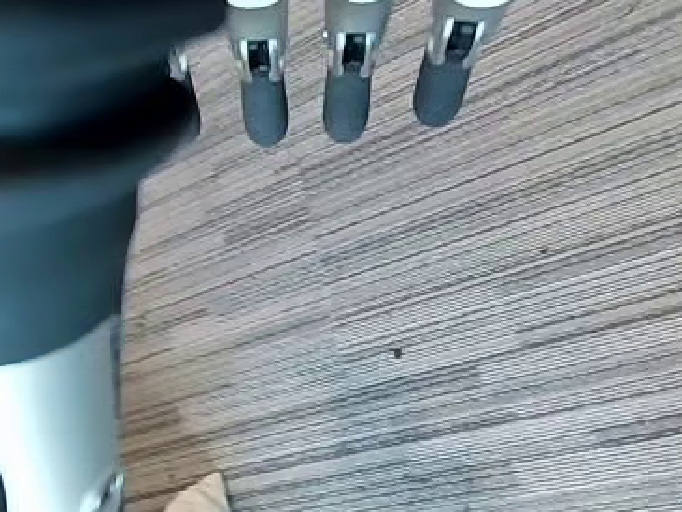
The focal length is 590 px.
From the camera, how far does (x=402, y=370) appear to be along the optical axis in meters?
0.662

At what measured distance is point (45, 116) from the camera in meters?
0.053

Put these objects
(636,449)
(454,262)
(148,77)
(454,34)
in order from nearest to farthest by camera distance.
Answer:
1. (148,77)
2. (454,34)
3. (636,449)
4. (454,262)

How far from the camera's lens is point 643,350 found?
596 millimetres

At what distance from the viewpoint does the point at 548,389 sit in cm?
61.4

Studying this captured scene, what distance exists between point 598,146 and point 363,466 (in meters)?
0.406

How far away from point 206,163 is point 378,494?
0.474 meters

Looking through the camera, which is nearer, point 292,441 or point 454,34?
point 454,34

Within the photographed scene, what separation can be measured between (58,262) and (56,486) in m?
0.039

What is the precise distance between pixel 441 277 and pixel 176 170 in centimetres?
40.3

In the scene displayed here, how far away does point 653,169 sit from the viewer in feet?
2.041

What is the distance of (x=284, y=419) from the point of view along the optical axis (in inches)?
27.33

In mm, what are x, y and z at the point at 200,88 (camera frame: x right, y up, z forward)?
(-203, 246, 840)

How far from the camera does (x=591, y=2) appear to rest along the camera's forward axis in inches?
26.32

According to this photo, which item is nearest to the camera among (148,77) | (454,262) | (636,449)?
(148,77)

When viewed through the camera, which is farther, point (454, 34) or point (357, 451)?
point (357, 451)

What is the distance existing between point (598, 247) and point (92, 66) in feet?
2.067

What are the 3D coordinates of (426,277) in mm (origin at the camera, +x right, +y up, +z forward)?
(92, -24, 673)

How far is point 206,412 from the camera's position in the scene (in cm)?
72.9

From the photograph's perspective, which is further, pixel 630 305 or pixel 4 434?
pixel 630 305

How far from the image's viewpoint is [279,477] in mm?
682

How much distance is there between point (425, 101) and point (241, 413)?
0.611 meters

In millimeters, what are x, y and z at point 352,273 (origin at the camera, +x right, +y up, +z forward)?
(12, -21, 703)
